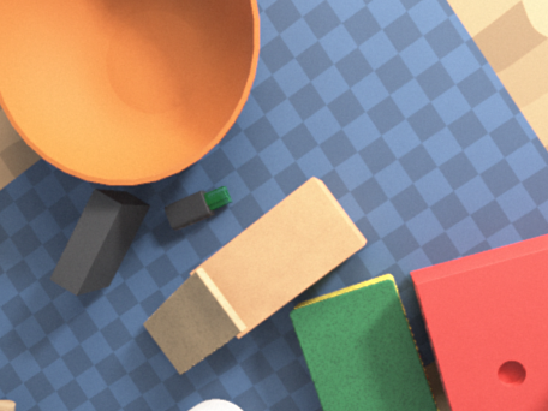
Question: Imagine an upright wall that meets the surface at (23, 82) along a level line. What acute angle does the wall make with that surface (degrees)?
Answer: 28

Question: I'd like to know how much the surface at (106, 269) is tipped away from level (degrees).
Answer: 90

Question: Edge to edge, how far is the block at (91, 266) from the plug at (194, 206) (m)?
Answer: 0.014

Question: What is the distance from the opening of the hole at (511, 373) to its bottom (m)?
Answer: 0.006

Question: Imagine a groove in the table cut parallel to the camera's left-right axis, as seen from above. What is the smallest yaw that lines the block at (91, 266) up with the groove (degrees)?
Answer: 61

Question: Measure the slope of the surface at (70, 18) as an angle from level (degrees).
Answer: 41

